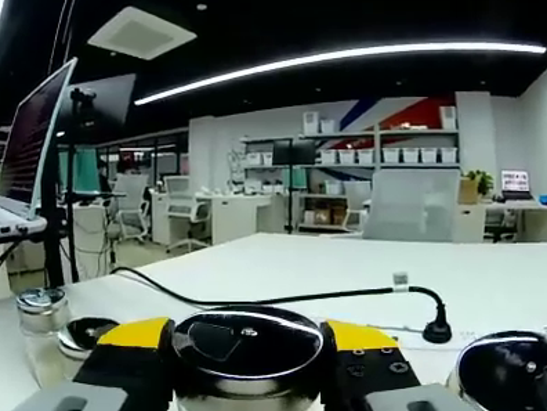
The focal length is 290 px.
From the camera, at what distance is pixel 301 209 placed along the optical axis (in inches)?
208.39

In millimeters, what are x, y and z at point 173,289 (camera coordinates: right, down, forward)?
(-160, 139, 438)

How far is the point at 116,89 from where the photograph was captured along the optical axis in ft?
4.87

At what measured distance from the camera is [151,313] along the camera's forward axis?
345mm

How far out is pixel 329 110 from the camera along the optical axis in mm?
5239

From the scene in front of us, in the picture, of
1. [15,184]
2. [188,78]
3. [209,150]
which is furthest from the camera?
[209,150]

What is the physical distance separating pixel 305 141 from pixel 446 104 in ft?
9.05

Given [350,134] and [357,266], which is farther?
[350,134]

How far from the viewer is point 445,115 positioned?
410.9 cm

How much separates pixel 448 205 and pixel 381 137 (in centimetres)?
391.5

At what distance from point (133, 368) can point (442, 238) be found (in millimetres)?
1316

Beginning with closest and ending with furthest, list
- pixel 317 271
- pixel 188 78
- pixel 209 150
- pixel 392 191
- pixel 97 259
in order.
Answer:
1. pixel 317 271
2. pixel 392 191
3. pixel 97 259
4. pixel 188 78
5. pixel 209 150

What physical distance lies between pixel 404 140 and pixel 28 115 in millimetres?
5009

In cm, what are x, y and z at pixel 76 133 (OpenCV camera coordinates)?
(-112.8, -40.5, 136.0)

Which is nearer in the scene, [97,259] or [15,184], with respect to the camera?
[15,184]

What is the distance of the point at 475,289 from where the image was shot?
0.39 m

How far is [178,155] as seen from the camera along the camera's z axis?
5.09 meters

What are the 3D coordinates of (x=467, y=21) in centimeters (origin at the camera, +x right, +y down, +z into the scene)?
(231.6, -204.9, 229.1)

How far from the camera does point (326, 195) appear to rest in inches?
203.56

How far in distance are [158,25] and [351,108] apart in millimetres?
3771

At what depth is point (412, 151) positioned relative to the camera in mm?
4375

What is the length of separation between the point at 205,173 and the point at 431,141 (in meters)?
4.05

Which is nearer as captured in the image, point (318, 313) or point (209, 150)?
point (318, 313)
